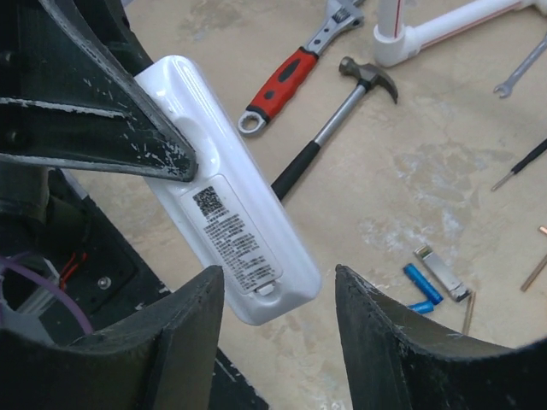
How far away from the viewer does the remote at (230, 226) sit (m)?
0.172

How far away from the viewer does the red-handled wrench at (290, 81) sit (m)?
0.439

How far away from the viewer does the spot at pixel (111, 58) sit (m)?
0.149

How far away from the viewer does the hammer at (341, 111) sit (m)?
0.411

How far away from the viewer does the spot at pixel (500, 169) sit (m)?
0.361

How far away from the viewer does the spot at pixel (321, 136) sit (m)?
0.405

